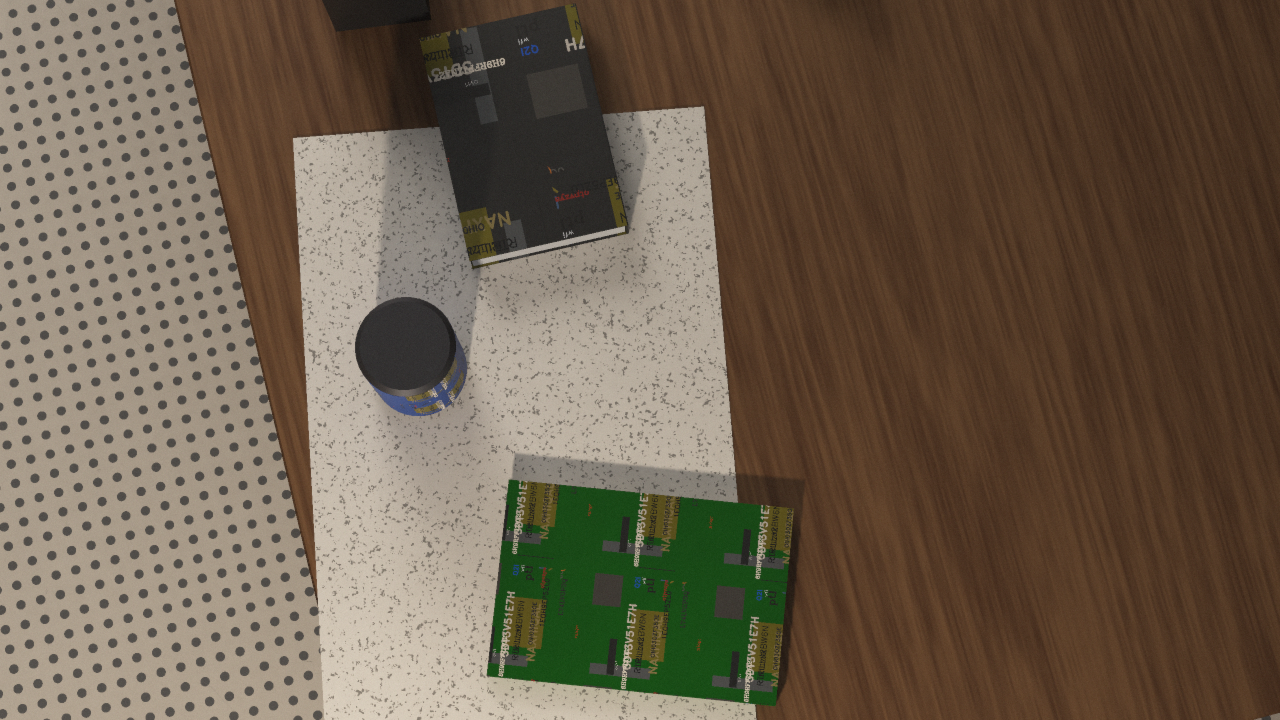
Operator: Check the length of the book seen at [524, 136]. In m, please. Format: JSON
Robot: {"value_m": 0.2}
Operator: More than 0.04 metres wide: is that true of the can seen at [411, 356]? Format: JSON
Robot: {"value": true}
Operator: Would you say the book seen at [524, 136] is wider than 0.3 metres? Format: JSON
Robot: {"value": false}
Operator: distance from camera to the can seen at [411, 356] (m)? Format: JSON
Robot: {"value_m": 1.7}
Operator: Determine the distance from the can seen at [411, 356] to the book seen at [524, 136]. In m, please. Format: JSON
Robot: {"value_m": 0.2}
